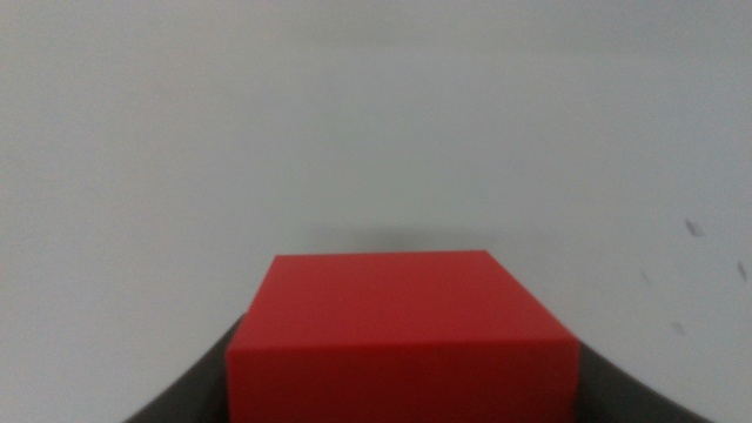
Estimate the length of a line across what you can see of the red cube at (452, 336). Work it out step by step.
Actual size ~ 6.3 cm
Opposite edges: (234, 336), (573, 336)
Size in pixels = 573 - 234 = 339 px
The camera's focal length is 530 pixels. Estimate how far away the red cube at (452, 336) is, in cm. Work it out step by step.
Depth = focal length * actual size / size in pixels = 530 * 6.3 / 339 = 9.8 cm
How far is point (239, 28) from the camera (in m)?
0.243
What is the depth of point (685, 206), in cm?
25.6
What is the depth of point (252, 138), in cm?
24.4
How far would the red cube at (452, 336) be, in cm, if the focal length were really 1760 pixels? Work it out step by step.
Depth = focal length * actual size / size in pixels = 1760 * 6.3 / 339 = 32.7 cm
